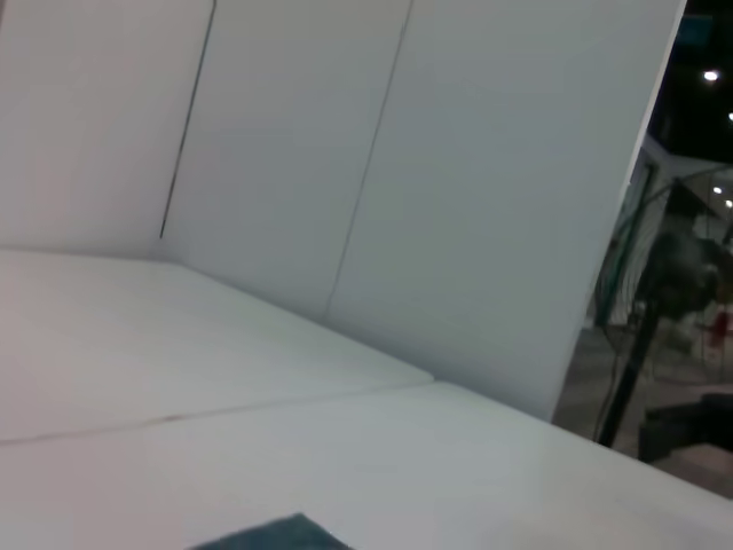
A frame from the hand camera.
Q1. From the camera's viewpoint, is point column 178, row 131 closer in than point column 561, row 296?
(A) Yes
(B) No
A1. B

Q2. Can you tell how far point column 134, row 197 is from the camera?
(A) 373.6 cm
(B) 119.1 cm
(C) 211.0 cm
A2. B

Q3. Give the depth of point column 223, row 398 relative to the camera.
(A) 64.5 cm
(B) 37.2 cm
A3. A

